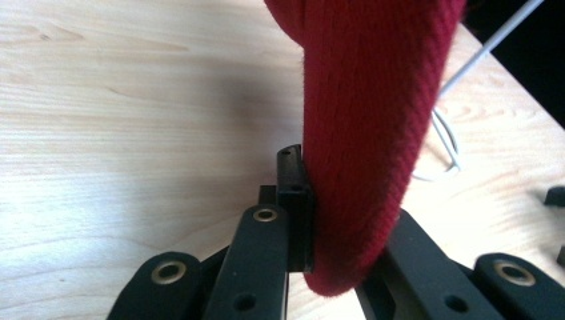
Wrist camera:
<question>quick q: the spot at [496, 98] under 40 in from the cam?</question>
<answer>yes</answer>
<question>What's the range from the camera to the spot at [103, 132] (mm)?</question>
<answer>about 167 mm</answer>
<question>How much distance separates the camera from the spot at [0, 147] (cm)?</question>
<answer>about 14.3 cm</answer>
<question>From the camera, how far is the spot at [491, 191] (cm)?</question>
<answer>about 28.6 cm</answer>
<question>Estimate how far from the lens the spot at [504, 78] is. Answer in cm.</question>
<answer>about 49.6 cm</answer>
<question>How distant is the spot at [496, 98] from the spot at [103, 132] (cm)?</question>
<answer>about 50.5 cm</answer>
